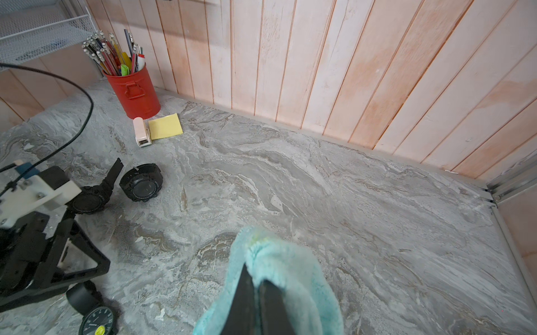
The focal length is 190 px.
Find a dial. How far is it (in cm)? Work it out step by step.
Location: (99, 320)
Edges: (82, 320), (115, 320)
Span in pixels = 115 - 82 = 33 px
Physical span ≈ 4.1 cm
Distance = focal length · physical span / span in pixels = 190 · 4.1 / 33 = 23.6 cm
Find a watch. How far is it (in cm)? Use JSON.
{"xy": [84, 298], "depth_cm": 25.3}
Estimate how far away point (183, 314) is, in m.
0.267
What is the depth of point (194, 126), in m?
0.513
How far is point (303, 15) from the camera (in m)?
0.387
